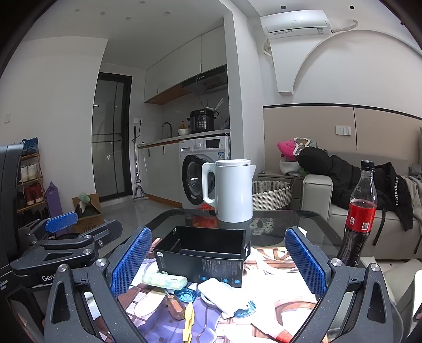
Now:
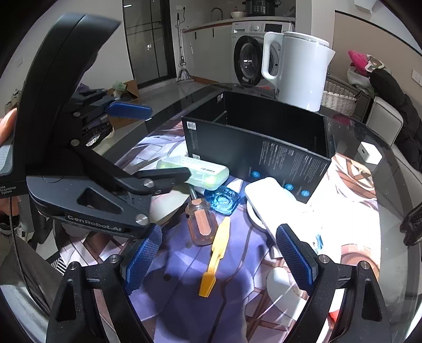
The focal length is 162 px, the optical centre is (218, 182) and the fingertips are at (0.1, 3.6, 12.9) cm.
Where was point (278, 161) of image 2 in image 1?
[213, 268]
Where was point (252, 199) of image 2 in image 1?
[203, 292]
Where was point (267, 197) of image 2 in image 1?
[211, 289]
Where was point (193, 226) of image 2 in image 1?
[172, 309]
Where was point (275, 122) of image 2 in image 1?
[212, 241]
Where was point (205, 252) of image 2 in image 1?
[182, 323]
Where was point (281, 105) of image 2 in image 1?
[214, 230]
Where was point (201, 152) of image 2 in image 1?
[168, 269]
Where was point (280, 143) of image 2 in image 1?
[211, 258]
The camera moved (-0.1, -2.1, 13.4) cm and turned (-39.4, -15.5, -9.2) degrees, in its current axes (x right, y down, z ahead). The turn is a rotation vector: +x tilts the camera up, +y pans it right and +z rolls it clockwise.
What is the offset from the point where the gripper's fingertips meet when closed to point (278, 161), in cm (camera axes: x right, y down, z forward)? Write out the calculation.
In image 1: (213, 268)
Lens distortion: too large to triangulate
Depth by eye ≈ 16.0 cm
Right of the camera ≈ 6.2 cm
Down from the camera ≈ -2.2 cm
Offset = (right, down, depth) − fingertips = (6.2, -2.2, 16.0) − (0.1, 3.6, 12.9) = (6.1, -5.8, 3.1) cm
Between the fingers? no
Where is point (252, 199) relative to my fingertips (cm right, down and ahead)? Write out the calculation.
In image 1: (203, 292)
Lens distortion: too large to triangulate
Depth by eye ≈ 16.0 cm
Right of the camera = (x − centre x) × depth / focal length = (252 − 218) × 16.0 / 162 = 3.4 cm
Down from the camera = (y − centre y) × depth / focal length = (199 − 182) × 16.0 / 162 = 1.7 cm
Offset = (right, down, depth) − fingertips = (3.4, 1.7, 16.0) − (0.1, 3.6, 12.9) = (3.3, -1.9, 3.1) cm
Between the fingers? no
